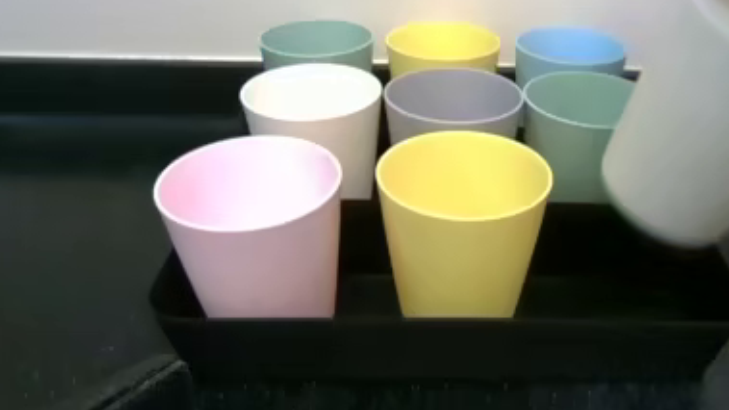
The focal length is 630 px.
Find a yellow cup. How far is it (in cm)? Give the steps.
Location: (462, 181)
Endpoints: (464, 131), (464, 316)
Span in pixels = 316 - 131 = 185 px
Physical span: about 8.6 cm
Depth = focal length * physical span / span in pixels = 630 * 8.6 / 185 = 29.3 cm
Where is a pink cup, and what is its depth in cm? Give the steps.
Location: (245, 193)
Endpoints: (248, 137), (248, 316)
Span in pixels = 316 - 137 = 179 px
Physical span: about 8.3 cm
Depth = focal length * physical span / span in pixels = 630 * 8.3 / 179 = 29.2 cm
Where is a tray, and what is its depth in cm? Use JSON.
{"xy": [629, 301], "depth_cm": 34.0}
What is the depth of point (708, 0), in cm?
18.9
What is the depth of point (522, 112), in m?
0.35
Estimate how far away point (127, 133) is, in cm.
50.0
